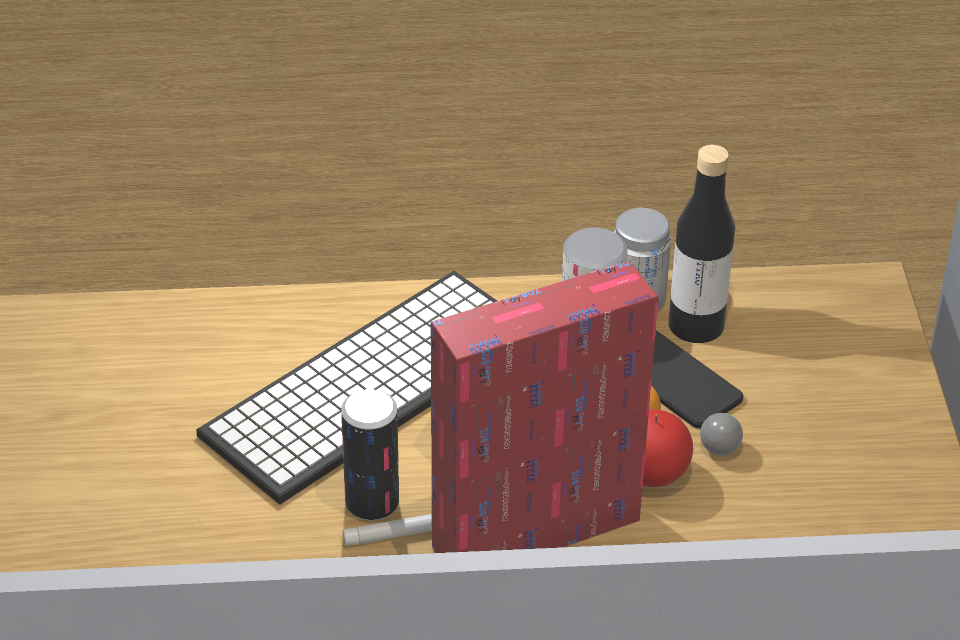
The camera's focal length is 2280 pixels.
* **range to the can at pixel (370, 454):** 7.1 feet
* **sensor-to-keyboard at pixel (310, 397) distance:** 7.7 feet
* **the surface at (499, 466) distance from viewpoint:** 6.9 feet
* **range to the box at pixel (542, 414):** 6.8 feet
* **the can at pixel (370, 454) / the box at pixel (542, 414) distance:** 0.6 feet
* **shallower of the phone at pixel (689, 384) and the surface at (542, 291):** the surface at (542, 291)
* **the surface at (580, 250) z distance from camera:** 7.7 feet
